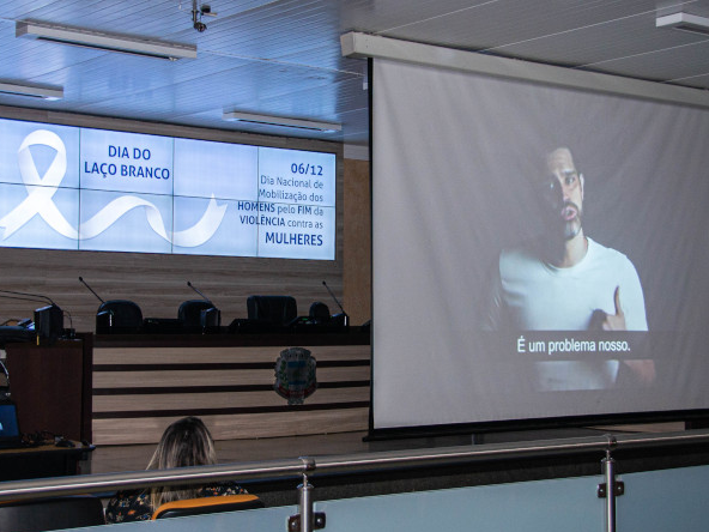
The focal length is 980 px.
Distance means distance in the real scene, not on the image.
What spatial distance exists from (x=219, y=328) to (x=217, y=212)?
2.92 m

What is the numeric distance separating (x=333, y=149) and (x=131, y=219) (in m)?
2.72

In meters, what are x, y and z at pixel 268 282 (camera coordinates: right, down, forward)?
(-0.98, 0.19, 11.17)

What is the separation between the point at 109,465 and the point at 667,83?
5273mm

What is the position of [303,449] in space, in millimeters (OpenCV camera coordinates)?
(-384, 1384, 7350)

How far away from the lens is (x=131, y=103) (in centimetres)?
940

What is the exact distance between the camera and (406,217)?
6.12m

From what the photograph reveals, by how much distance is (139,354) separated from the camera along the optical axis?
745 cm

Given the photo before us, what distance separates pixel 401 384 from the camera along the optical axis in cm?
604

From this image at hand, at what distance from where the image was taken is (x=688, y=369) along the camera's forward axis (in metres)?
7.36

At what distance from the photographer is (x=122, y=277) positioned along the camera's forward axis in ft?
33.4

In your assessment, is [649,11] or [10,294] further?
[10,294]

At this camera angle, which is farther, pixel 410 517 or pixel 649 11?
pixel 649 11

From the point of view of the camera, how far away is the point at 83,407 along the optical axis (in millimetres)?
7135

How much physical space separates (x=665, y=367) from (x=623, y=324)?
1.68ft

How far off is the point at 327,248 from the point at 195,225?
175cm

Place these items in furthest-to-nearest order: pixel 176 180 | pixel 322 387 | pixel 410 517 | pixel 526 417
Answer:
pixel 176 180
pixel 322 387
pixel 526 417
pixel 410 517

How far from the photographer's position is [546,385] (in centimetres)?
664

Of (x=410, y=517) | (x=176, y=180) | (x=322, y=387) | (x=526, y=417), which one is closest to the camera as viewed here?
(x=410, y=517)

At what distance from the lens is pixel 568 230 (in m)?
6.90

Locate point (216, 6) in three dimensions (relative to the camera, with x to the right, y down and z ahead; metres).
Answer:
(-0.89, -1.67, 6.25)

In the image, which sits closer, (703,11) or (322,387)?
(703,11)

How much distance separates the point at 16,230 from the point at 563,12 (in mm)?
5786
